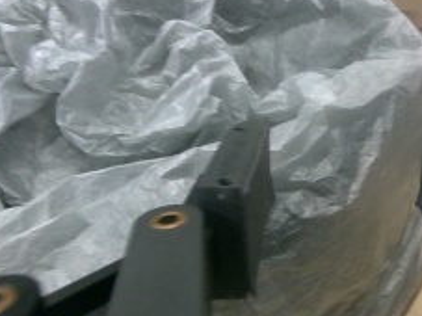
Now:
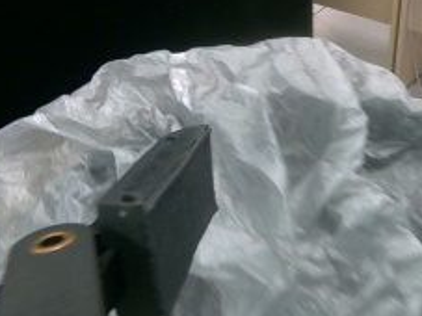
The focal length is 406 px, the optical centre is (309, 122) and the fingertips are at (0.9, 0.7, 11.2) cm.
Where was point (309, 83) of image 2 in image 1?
out of view
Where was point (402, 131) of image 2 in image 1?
[253, 8]
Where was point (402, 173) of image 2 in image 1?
[256, 42]
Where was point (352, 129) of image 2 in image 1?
[202, 1]
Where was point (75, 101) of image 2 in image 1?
out of view
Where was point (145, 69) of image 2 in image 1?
out of view
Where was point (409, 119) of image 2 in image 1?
out of view
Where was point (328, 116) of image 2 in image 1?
out of view
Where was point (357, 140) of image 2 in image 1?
[206, 9]
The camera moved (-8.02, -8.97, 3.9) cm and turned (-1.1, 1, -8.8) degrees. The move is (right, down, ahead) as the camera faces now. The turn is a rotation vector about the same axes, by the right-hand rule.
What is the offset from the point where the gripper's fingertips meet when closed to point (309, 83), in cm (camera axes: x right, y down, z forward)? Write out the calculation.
Same point in image 1: out of view, so can't triangulate
Depth by eye ≈ 21.5 cm
Right of the camera = (x - centre x) · depth / focal length = (309 - 309) · 21.5 / 406 = 0.0 cm
Down from the camera = (y - centre y) · depth / focal length = (83 - 122) · 21.5 / 406 = -2.1 cm
From the fingertips = (right, down, depth) - fingertips = (0.0, -2.1, 21.5) - (0.9, 0.7, 11.2) = (-0.9, -2.8, 10.3) cm
Between the fingers? no
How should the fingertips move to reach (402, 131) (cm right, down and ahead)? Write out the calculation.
Same point in image 1: (253, 8)
Lens distortion: small
Without the rotation = (253, 8) rotated by (1.1, -1, 8.8) degrees = (264, -9)
Shift in y = -9 - 131 = -140 px
Pixels from centre = -9 - 122 = -131 px
Depth = (focal length · move down - pixels from centre · move ahead) / shift = (406 · (-8.97) - (-131) · 3.9) / (-140) = (-3641.82 - (-510.9)) / (-140) = -3130.92 / (-140) = 22.4 cm
Right of the camera = (x - centre x) · depth / focal length = (402 - 309) · 22.4 / 406 = 5.1 cm
Down from the camera = (y - centre y) · depth / focal length = (131 - 122) · 22.4 / 406 = 0.5 cm
From the fingertips = (right, down, depth) - fingertips = (5.1, 0.5, 22.4) - (0.9, 0.7, 11.2) = (4.2, -0.2, 11.2) cm
Between the fingers? no
